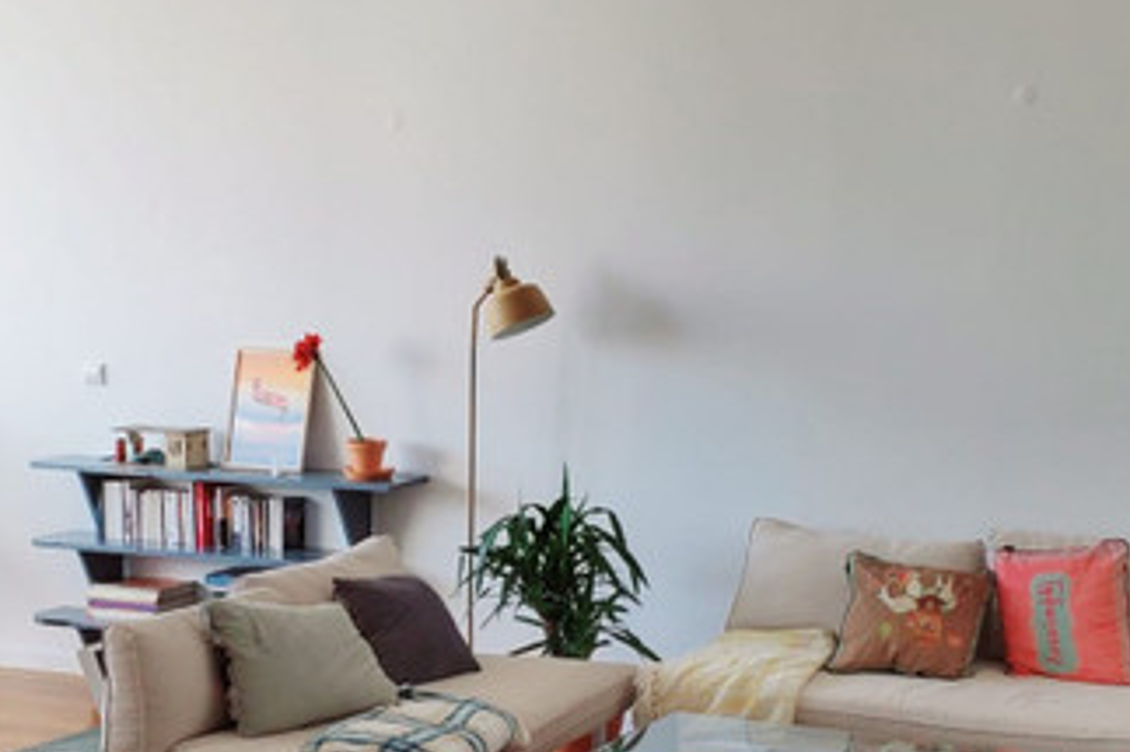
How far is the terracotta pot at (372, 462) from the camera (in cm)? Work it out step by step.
Endpoints: (345, 470), (393, 470)
Real size ≈ 17.0 cm
Apparent size = 393 − 345 = 48 px
Focal length ≈ 1760 px
Distance from the camera = focal length × real size / apparent size = 1760 × 17.0 / 48 = 623.3 cm
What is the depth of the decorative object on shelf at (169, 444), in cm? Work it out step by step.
Endpoints: (115, 445), (210, 449)
Real size ≈ 35.9 cm
Apparent size = √((210 − 115)² + (449 − 445)²) = 95 px
Distance from the camera = focal length × real size / apparent size = 1760 × 35.9 / 95 = 665.1 cm
